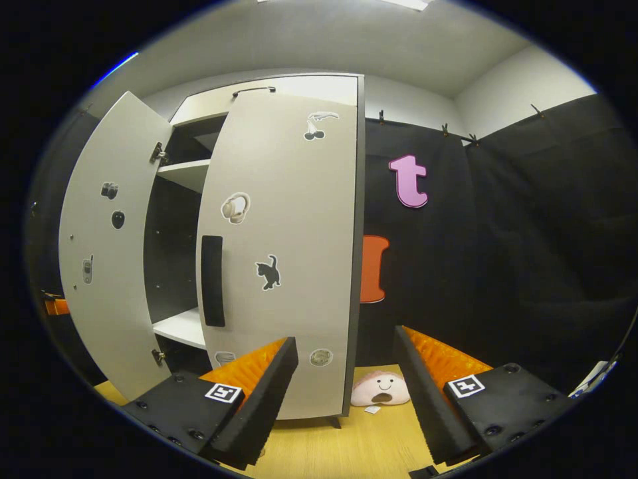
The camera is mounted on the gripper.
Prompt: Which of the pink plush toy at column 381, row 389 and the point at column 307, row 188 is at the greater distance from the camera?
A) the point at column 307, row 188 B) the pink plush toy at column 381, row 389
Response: B

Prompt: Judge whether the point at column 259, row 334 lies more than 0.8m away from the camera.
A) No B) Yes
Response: A

